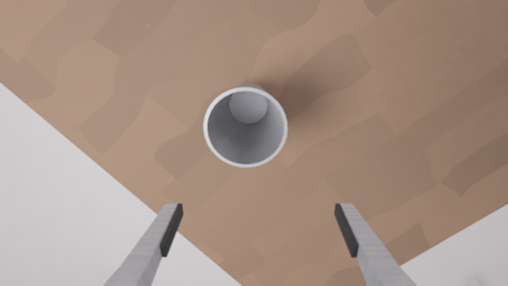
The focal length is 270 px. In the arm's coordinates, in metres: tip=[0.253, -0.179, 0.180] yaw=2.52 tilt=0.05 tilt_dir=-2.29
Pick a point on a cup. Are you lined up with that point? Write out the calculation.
Cup: pixel (245, 126)
Going straight down, the gripper lands at: (257, 100)
Gap right in the picture ≈ -0.014 m
Gap up in the picture ≈ -0.030 m
Picture right, in the arm's axes = (cos(yaw), sin(yaw)) = (cos(2.52), sin(2.52)) = (-0.813, 0.582)
Picture up, in the arm's axes = (-sin(yaw), cos(yaw)) = (-0.582, -0.813)
Move = gap right × picture right + gap up × picture up = -0.014 × (-0.813, 0.582) + (-0.030) × (-0.582, -0.813) = (0.029, 0.016) m
Target = tip + move = (0.253, -0.179) + (0.029, 0.016) = (0.282, -0.163) m
Length of the move = √(0.029² + 0.016²) = 0.033 m
Lined up (within 0.02 m)? 0.033 ≥ 0.02, so no
